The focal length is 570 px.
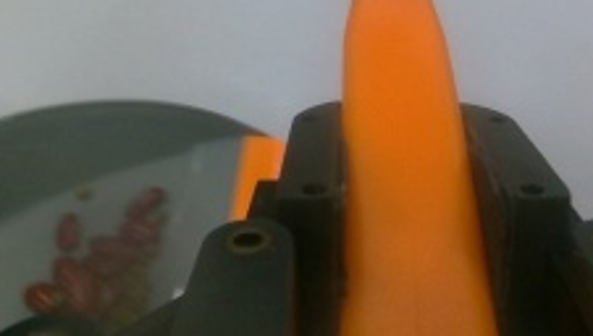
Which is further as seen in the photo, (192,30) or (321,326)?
(192,30)

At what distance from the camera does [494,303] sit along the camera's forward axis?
0.081m

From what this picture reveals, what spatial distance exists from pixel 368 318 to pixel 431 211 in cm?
1.9

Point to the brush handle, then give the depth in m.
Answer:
(402, 185), 0.091 m

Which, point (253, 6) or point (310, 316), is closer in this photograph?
point (310, 316)

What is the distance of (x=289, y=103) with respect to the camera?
24.8 centimetres

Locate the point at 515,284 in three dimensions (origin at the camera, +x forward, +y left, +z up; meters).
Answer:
(0.078, -0.030, -0.016)

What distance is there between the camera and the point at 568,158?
0.203 m

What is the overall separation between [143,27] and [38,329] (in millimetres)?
261

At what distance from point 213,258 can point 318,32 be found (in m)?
0.219

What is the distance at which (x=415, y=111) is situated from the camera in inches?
4.09

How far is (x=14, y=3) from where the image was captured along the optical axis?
0.342m

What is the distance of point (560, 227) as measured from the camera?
0.075m

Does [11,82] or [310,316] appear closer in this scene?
[310,316]

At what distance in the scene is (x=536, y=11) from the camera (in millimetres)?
258

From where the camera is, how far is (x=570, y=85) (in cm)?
22.5

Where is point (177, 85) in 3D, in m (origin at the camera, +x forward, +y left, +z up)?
(0.269, 0.055, 0.039)

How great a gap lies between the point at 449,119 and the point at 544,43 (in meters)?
0.171
